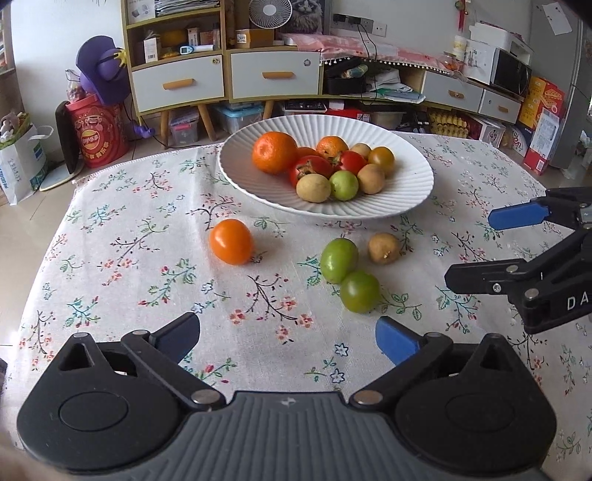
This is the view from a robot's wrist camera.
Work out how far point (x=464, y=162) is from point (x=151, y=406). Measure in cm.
About 47.0 cm, straight-line.
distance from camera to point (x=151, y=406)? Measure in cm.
Maybe 5.2 cm.
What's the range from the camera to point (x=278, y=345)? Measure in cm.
Roughly 16.0 cm from the viewpoint.
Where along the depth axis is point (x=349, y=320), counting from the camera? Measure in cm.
Somewhere near 17.3 cm.
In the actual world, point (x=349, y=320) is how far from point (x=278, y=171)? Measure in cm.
Around 14.3 cm, point to point.
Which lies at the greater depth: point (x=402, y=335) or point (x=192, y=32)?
Point (x=192, y=32) is the farther one.
